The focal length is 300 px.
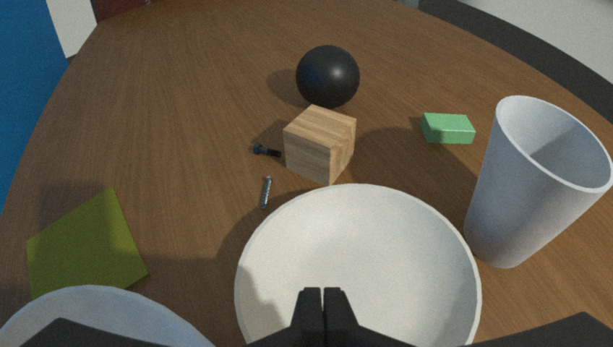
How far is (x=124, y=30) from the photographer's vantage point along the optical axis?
655 millimetres

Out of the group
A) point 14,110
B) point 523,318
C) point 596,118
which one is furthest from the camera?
point 14,110

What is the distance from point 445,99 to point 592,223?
8.66 inches

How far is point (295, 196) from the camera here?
0.234 metres

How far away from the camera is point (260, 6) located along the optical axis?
2.178 feet

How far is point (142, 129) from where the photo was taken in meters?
0.309

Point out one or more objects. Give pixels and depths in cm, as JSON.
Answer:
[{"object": "bolt", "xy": [266, 192], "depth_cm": 23.1}, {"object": "cube", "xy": [319, 144], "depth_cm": 21.3}, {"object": "ball", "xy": [327, 76], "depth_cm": 26.9}, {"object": "block", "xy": [447, 129], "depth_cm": 26.3}, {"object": "cup", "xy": [525, 189], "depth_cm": 12.5}, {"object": "bowl", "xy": [366, 257], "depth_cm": 18.9}]

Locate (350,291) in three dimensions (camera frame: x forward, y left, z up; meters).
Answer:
(0.173, -0.027, -0.072)

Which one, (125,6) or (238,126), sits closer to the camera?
(238,126)

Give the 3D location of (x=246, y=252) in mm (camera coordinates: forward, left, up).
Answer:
(168, 34, -46)

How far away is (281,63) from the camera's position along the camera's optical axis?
403 millimetres

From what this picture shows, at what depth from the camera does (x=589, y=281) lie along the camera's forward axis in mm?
155

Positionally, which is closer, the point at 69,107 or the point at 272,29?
the point at 69,107

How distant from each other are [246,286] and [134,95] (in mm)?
347

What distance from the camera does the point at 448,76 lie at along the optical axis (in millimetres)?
374

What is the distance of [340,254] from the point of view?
192mm

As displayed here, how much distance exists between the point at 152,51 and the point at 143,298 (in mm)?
521

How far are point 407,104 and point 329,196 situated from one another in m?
0.181
